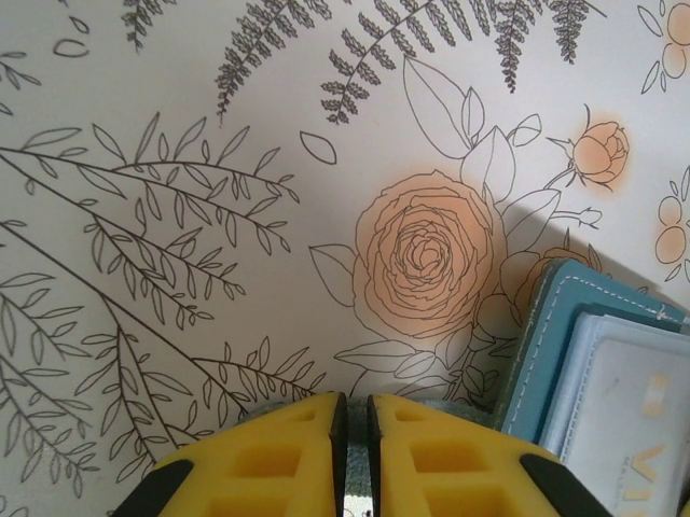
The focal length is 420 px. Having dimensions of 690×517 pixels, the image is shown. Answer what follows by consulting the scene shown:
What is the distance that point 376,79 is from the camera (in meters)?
0.090

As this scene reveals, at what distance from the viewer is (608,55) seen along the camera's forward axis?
0.108m

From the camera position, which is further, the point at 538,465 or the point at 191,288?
the point at 191,288

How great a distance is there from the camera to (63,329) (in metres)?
0.076

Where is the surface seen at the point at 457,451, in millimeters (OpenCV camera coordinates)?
(18, 32, 70)

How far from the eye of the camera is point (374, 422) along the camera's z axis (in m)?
0.080

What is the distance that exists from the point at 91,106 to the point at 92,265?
28mm

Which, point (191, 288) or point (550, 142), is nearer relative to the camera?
point (191, 288)

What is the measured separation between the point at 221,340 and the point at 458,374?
5.8 centimetres

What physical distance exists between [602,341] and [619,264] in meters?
0.034

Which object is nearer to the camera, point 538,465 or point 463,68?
point 538,465

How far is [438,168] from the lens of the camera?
0.096 metres

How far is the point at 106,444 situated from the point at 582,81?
0.137m

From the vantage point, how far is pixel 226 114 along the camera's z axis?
0.265 feet

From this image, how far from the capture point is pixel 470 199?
10.0cm

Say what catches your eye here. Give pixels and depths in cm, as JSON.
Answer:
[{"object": "card holder", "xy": [534, 355], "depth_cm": 9.1}]

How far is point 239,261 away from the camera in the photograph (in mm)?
85

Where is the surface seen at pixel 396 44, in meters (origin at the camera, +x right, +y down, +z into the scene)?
(0.010, -0.046, 0.090)
